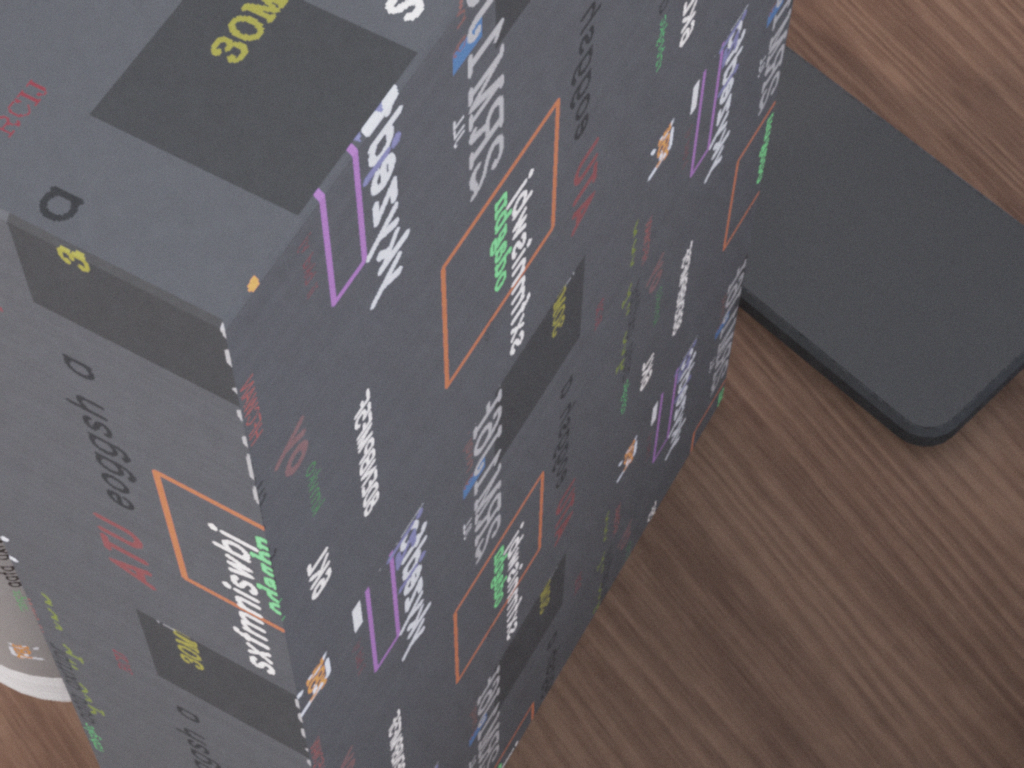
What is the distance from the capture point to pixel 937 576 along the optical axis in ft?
1.858

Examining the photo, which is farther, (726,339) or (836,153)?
(836,153)

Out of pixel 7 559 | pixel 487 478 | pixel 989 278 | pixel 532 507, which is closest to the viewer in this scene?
pixel 487 478

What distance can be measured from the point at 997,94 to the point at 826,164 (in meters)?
0.061

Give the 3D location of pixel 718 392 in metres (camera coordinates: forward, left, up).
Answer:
(0.580, -0.053, -0.002)

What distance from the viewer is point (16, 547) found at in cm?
36.1

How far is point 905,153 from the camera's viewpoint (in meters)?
0.621

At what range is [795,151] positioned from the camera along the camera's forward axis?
2.038 feet

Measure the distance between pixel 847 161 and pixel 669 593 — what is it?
5.40 inches

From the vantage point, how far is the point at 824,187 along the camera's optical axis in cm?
61.5

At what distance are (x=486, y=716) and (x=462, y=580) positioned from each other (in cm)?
8.7

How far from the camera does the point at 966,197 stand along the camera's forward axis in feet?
2.014

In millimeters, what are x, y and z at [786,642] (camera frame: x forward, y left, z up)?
(557, -68, -64)

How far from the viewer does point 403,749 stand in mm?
432

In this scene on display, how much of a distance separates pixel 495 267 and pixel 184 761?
0.127m

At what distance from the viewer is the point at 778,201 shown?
613 millimetres

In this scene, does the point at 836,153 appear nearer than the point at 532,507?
No

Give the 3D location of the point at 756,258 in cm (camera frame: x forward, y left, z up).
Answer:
(60.4, -6.5, 3.4)

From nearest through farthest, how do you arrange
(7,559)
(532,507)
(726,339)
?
1. (532,507)
2. (7,559)
3. (726,339)

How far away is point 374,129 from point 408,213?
0.027 meters

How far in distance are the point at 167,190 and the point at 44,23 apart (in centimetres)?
3.0

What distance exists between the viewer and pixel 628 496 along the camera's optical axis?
530 mm

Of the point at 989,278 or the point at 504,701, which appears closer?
the point at 504,701
